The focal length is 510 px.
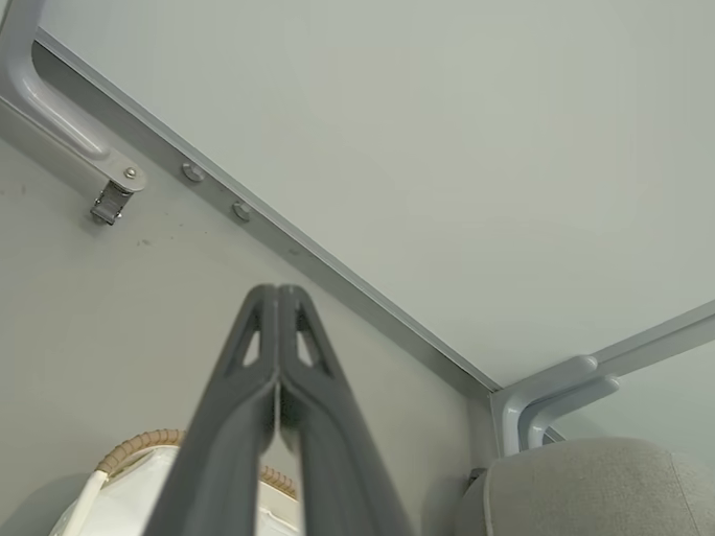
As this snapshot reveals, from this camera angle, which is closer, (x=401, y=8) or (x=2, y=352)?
(x=2, y=352)

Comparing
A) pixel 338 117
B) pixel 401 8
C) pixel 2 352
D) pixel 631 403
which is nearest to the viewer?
pixel 2 352

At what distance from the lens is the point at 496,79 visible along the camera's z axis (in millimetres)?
605

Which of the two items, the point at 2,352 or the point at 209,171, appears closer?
the point at 2,352

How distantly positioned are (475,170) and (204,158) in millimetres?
358

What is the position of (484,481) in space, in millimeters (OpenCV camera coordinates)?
(166, 282, 706)

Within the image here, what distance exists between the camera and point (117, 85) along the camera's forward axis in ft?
2.036

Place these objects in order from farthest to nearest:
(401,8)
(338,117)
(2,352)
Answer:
(338,117) > (401,8) > (2,352)

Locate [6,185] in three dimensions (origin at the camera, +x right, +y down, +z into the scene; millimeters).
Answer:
(-399, -97, 523)

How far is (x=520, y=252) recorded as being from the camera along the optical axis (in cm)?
76.0

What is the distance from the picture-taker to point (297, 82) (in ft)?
2.007

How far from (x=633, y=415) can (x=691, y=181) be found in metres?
0.476

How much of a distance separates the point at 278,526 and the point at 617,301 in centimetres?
60.0

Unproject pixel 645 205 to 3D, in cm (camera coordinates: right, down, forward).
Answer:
(35.5, -7.8, 70.2)

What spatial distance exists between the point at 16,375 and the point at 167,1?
1.447 ft

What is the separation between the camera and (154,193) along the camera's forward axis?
0.689 meters

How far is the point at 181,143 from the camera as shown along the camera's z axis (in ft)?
2.214

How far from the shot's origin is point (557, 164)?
0.670 m

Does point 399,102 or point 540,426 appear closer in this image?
point 399,102

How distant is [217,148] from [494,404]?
64.5cm

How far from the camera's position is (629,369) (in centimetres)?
89.6

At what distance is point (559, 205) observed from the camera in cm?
70.7

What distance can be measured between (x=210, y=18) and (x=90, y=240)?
0.297 meters
